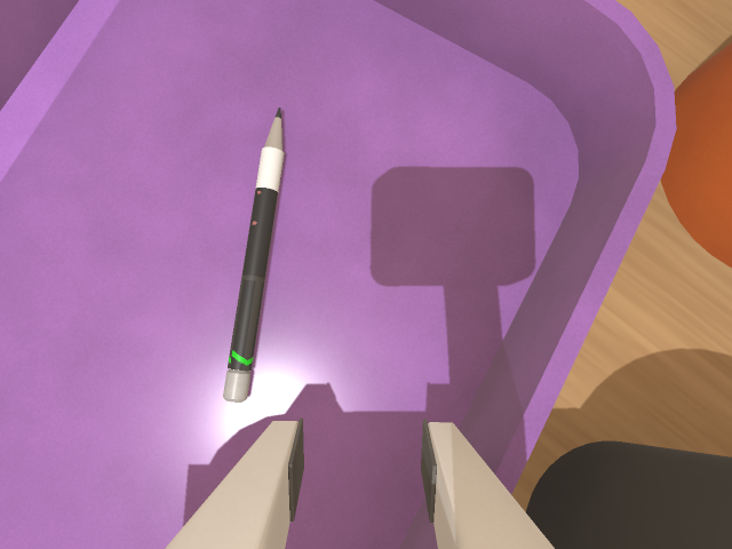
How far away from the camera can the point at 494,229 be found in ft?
0.540

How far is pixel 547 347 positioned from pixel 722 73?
10.6cm

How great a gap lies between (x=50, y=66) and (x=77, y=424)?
12.1cm

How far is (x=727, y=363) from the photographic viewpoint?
6.51 inches

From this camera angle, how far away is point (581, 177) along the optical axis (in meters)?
0.166

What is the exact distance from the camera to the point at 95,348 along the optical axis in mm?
154

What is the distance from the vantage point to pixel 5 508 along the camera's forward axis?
0.146 meters

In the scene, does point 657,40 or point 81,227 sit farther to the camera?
point 657,40

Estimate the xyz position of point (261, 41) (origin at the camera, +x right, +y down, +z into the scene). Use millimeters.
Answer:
(-37, -83, 170)

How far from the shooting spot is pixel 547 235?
6.50 inches

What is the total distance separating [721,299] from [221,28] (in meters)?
0.201

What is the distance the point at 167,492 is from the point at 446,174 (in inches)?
5.41

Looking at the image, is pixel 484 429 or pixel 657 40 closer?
pixel 484 429

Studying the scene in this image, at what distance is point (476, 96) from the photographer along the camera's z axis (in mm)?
171

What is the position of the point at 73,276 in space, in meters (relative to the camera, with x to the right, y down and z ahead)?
(-0.095, 0.001, 0.156)

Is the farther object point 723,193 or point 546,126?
point 546,126

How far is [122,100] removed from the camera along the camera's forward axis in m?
0.165
